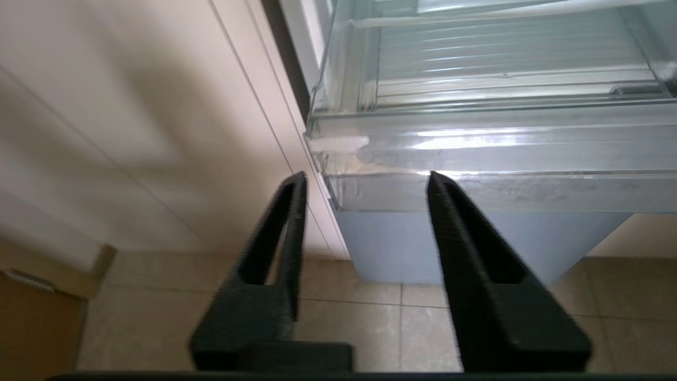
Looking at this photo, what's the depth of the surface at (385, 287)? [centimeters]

It's 117.0 cm away.

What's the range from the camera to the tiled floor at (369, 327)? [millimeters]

Approximately 1113 mm.

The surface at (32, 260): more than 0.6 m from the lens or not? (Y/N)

Y

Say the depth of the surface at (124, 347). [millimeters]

Maybe 1193 mm.

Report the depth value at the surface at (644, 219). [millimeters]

It's roughly 835 mm from the lens.

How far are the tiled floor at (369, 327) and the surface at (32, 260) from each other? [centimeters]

They're about 109.9 cm apart.

